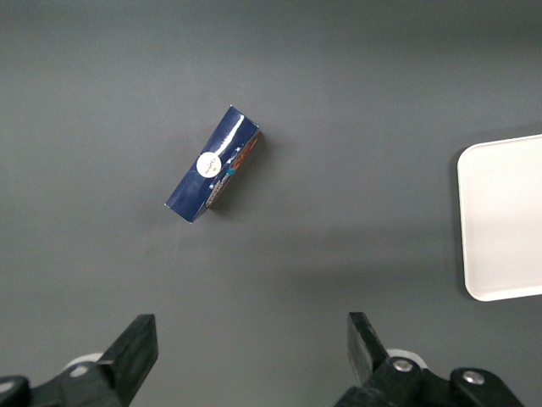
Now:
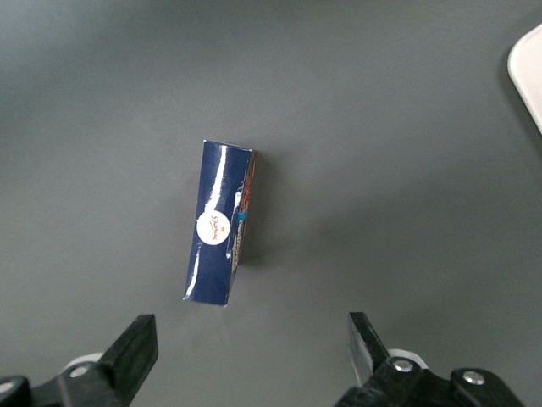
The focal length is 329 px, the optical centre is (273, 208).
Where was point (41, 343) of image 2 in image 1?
[31, 197]
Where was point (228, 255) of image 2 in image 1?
[210, 188]
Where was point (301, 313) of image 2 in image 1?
[238, 265]
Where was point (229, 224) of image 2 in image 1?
[220, 169]
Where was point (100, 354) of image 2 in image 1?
[73, 226]
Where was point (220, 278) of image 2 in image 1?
[196, 202]
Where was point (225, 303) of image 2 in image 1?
[191, 221]
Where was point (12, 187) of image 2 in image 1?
[70, 71]
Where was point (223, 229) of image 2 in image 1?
[214, 169]
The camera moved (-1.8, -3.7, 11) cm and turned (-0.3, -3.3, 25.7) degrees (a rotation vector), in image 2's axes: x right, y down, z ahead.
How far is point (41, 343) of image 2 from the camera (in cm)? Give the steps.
Same point in image 1: (31, 197)
Lens distortion: small
Corrected for the turn = (31, 197) rotated by (0.3, 3.3, -25.7) degrees = (76, 294)
Shift in y = 294 - 343 = -49 px
Pixels from centre = 294 - 208 = 86 px
Depth = (focal length * move down - pixels from centre * move ahead) / shift = (329 * (-3.7) - 86 * 11) / (-49) = (-1217.3 - 946) / (-49) = -2163.3 / (-49) = 44.1 cm
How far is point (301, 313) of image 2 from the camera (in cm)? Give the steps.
Same point in image 1: (238, 265)
Lens distortion: small
Corrected for the turn = (238, 265) rotated by (0.3, 3.3, -25.7) degrees = (284, 268)
Shift in y = 268 - 313 = -45 px
Pixels from centre = 268 - 208 = 60 px
Depth = (focal length * move down - pixels from centre * move ahead) / shift = (329 * (-3.7) - 60 * 11) / (-45) = (-1217.3 - 660) / (-45) = -1877.3 / (-45) = 41.7 cm
